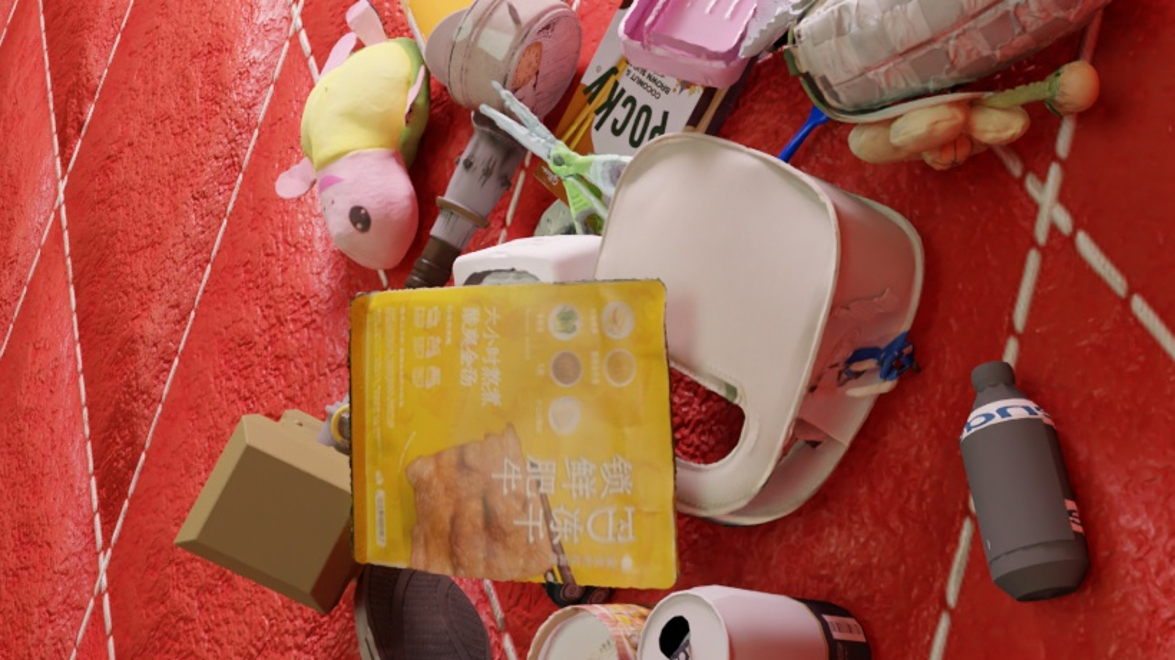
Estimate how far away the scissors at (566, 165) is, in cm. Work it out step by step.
Edges: (479, 109), (616, 187)
Real size across the view ~ 10.4 cm
Size in the image = sqrt((616 - 479)**2 + (187 - 109)**2) = 158 px
Focal length ~ 1310 px
Depth = focal length * real size / size in the image = 1310 * 10.4 / 158 = 86.2 cm
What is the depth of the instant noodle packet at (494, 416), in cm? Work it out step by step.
Edges: (351, 435), (672, 435)
Real size across the view ~ 18.2 cm
Size in the image = 672 - 351 = 321 px
Depth = focal length * real size / size in the image = 1310 * 18.2 / 321 = 74.3 cm
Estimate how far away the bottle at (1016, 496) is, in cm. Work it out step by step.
Edges: (987, 362), (1052, 598)
Real size across the view ~ 11.5 cm
Size in the image = sqrt((1052 - 987)**2 + (598 - 362)**2) = 245 px
Depth = focal length * real size / size in the image = 1310 * 11.5 / 245 = 61.5 cm
